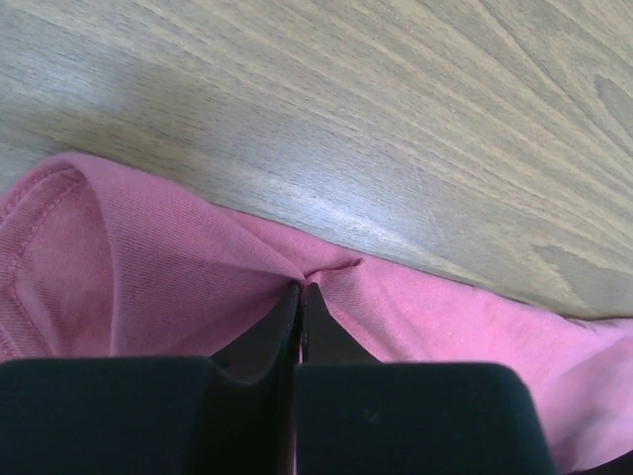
The distance between the lens and the spot at pixel (x=88, y=221) is four inches.
From where the picture was taken, the spot at pixel (x=594, y=391) is about ten inches away.
As the crow flies, the spot at pixel (x=308, y=212) to the spot at pixel (x=315, y=138) is one inch.
The spot at pixel (x=594, y=391) and the spot at pixel (x=22, y=338) are thirteen inches apart.
The spot at pixel (x=22, y=338) is at a depth of five inches.
Measured from the camera, the spot at pixel (x=308, y=212) is six inches away.
